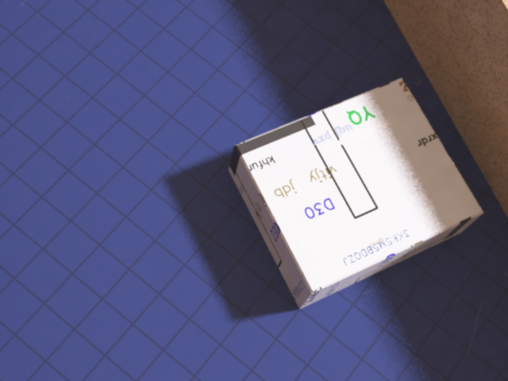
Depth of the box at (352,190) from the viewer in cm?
32.0
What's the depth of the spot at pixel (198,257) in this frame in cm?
33.1
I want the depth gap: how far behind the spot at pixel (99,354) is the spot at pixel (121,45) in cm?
5.1
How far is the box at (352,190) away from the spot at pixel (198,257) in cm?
6.9
